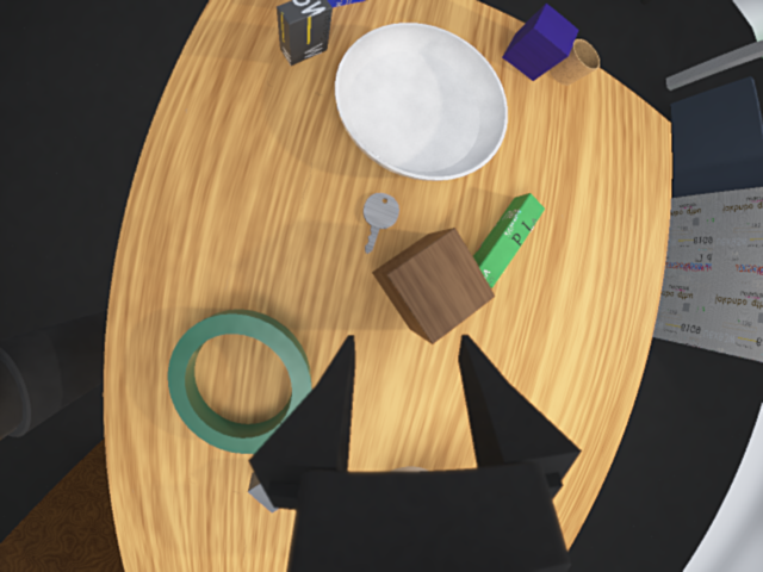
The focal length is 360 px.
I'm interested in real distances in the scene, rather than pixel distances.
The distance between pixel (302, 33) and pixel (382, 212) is 14.2 centimetres.
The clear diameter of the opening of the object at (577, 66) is 3.1 centimetres.
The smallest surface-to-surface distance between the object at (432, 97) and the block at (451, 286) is 3.5 centimetres.
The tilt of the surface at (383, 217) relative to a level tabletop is 0 deg.
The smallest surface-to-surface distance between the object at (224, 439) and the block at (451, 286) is 7.2 centimetres.
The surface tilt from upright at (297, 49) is 0 deg.
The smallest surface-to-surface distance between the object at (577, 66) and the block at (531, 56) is 0.6 centimetres.
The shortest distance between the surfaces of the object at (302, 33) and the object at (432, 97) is 2.1 centimetres.
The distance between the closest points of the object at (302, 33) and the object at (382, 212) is 12.3 centimetres.
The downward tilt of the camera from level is 78 deg.
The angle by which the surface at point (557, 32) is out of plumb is 90 deg.
